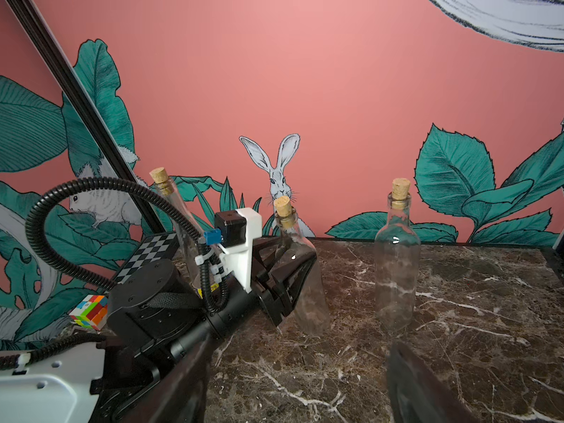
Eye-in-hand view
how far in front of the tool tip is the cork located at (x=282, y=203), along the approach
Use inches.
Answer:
9.7
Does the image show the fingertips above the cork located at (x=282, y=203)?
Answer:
no
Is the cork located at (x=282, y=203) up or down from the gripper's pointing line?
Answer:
down
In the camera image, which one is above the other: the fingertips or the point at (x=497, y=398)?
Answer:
the fingertips
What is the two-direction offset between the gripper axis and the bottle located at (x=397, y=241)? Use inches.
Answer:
right by 5.6, down by 3.7
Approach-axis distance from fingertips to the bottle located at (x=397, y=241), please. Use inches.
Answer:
9.1
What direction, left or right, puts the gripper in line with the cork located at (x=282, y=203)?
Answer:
left
